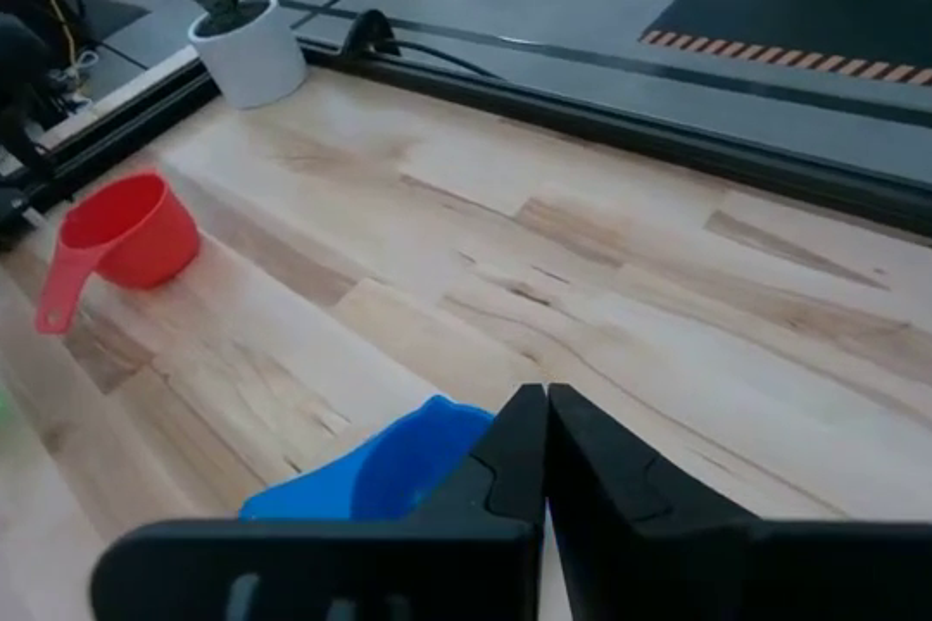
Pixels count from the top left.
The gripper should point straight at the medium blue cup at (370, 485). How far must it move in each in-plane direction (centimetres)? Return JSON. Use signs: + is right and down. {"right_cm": -6.5, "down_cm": 9.8}
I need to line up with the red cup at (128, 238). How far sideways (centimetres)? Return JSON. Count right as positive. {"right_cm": -27.5}
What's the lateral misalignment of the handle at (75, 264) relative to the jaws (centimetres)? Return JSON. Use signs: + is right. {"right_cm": -31.3}
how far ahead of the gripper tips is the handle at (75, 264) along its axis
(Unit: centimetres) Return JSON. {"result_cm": 28.6}
